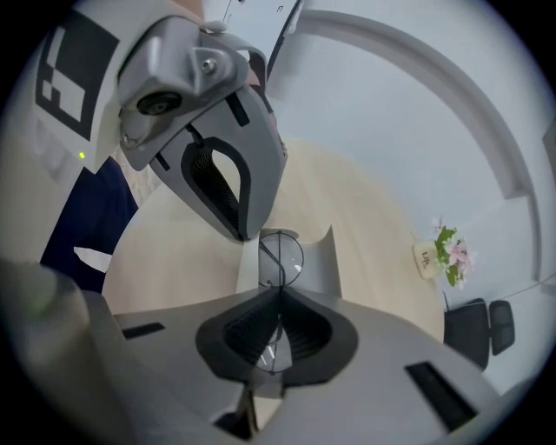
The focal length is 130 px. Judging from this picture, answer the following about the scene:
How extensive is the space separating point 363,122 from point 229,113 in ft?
3.101

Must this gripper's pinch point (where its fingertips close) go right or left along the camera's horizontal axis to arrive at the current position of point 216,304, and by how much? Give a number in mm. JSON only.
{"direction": "left", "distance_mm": 24}

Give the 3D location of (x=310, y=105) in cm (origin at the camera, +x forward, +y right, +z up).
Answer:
(76.1, 22.2, 84.4)

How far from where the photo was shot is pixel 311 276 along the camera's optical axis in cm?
15.4

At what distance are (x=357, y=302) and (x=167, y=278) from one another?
0.238 m

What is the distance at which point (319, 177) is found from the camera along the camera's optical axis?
274 mm

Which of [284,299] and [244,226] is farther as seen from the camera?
[244,226]

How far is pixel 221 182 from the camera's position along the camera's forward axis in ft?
0.386

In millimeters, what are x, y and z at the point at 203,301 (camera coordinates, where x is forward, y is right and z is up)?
(101, -71, -75)

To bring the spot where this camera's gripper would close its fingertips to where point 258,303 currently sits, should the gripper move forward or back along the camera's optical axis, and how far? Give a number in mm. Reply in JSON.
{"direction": "back", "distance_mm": 45}

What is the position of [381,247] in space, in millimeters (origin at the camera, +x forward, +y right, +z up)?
(244, 224, -57)

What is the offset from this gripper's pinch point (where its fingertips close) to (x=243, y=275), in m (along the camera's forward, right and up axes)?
(0.013, -0.028, 0.000)

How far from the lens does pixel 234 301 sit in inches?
2.44

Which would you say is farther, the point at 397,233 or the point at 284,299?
the point at 397,233

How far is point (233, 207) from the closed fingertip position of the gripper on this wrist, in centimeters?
8.0

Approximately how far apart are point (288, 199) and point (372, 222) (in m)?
0.219

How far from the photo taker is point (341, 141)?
76.6 cm

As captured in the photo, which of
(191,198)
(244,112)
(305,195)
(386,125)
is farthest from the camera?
(386,125)

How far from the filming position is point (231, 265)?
0.128 metres

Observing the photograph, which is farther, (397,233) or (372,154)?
(372,154)

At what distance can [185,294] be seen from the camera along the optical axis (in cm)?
9.8

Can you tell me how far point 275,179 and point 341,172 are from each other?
0.322 metres

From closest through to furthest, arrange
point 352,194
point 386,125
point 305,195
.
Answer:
point 305,195 → point 352,194 → point 386,125

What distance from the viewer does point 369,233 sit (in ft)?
0.818

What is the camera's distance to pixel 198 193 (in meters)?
0.102

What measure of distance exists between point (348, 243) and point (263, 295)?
0.606 ft

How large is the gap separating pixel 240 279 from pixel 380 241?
0.300 meters
